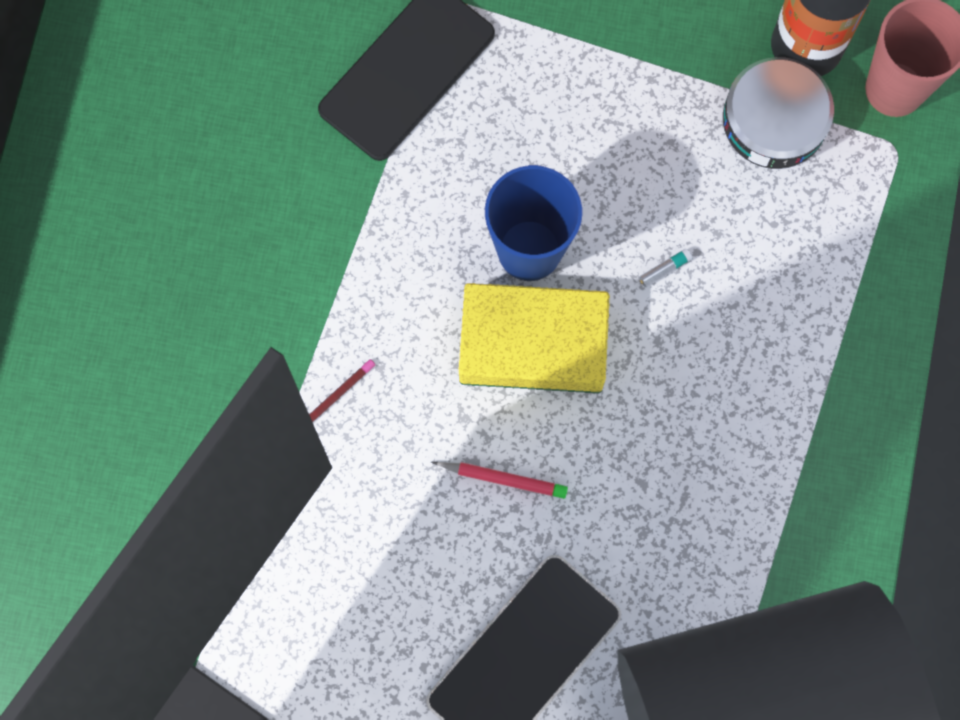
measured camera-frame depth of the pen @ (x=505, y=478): 1.42 m
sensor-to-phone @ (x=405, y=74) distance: 1.49 m
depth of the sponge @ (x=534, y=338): 1.41 m
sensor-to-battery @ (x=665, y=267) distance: 1.46 m
